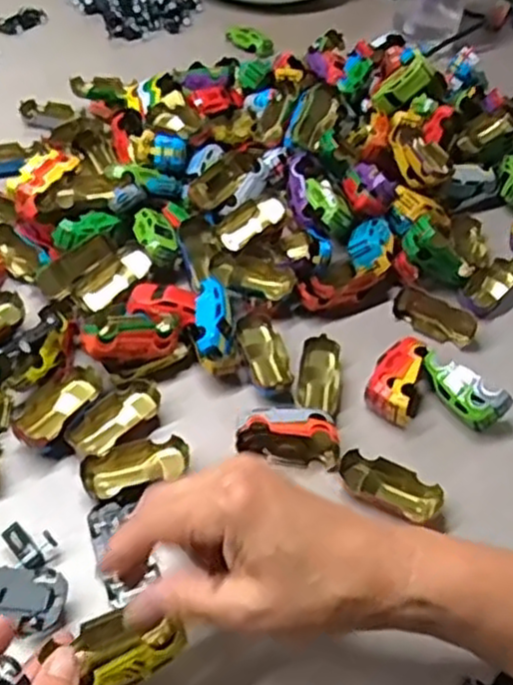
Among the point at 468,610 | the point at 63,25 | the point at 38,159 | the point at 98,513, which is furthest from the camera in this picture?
the point at 63,25

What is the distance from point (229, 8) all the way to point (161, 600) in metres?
0.811

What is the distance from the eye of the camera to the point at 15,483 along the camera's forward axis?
45.3cm

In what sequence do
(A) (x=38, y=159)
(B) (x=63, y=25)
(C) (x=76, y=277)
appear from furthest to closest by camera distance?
(B) (x=63, y=25) → (A) (x=38, y=159) → (C) (x=76, y=277)

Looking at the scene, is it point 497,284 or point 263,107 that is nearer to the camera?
point 497,284

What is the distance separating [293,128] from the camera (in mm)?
648

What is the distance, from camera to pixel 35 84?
76.6cm

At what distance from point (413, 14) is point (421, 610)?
0.777 metres

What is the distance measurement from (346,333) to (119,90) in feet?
1.165

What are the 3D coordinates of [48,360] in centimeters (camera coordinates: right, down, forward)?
(-13.6, 1.2, 47.7)

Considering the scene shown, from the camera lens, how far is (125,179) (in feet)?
1.936

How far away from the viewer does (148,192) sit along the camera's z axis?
610 mm

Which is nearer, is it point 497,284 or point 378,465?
point 378,465

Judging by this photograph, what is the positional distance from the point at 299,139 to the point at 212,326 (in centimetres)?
23.1

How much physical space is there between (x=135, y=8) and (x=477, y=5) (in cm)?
51.0

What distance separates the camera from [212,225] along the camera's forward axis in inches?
23.81

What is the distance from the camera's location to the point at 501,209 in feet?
2.149

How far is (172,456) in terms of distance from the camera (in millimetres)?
462

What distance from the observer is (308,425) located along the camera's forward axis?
0.460 meters

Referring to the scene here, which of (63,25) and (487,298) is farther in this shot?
(63,25)

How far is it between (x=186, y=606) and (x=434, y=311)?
0.323m

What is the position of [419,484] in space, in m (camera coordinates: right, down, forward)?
(0.102, 0.089, 0.457)

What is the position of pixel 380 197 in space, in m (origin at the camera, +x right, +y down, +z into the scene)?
(0.101, -0.118, 0.585)
